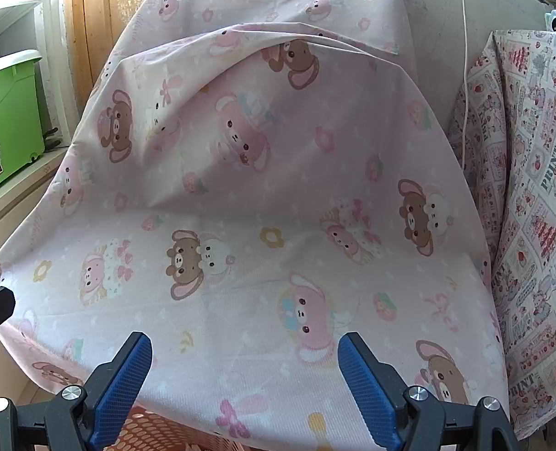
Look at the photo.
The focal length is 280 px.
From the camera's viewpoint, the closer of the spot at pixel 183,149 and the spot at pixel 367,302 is the spot at pixel 367,302.
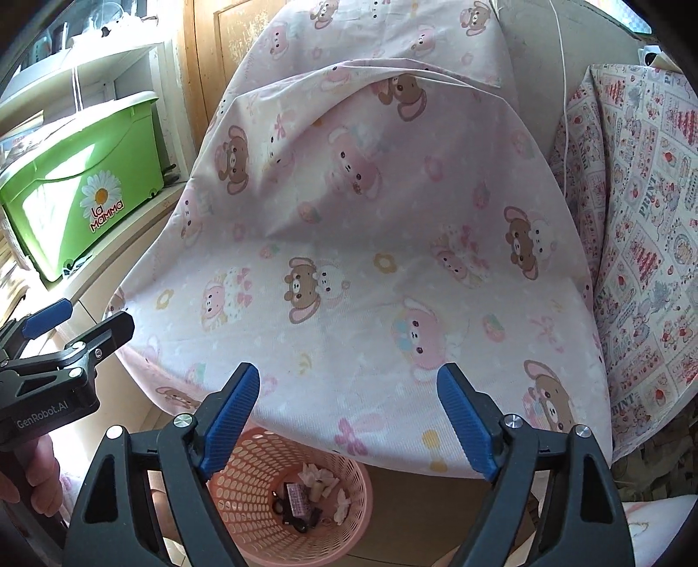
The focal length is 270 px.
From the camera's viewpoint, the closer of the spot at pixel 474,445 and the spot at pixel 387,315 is the spot at pixel 474,445.
